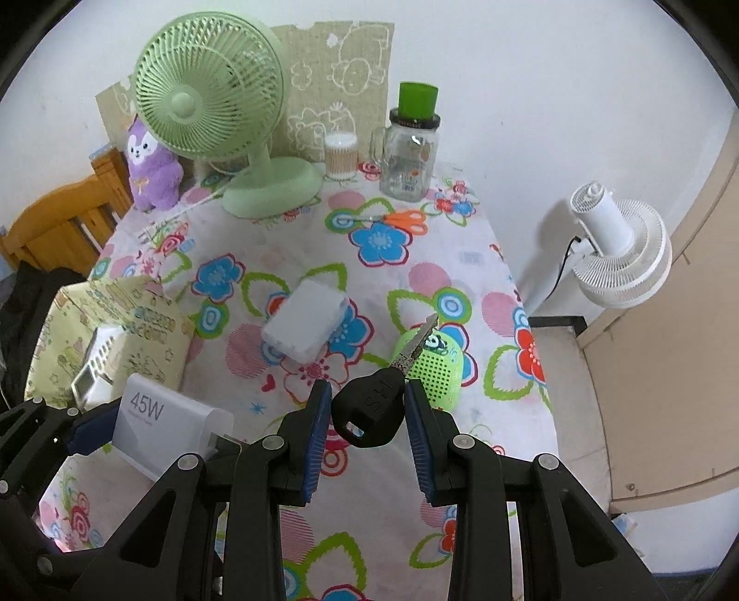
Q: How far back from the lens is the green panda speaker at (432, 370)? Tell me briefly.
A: Its depth is about 27.0 cm.
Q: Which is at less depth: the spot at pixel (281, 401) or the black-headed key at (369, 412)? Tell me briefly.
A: That's the black-headed key at (369, 412).
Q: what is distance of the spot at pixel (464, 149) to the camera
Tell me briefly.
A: The depth is 47.5 cm.
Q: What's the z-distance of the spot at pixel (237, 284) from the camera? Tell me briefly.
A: The depth is 32.5 cm.
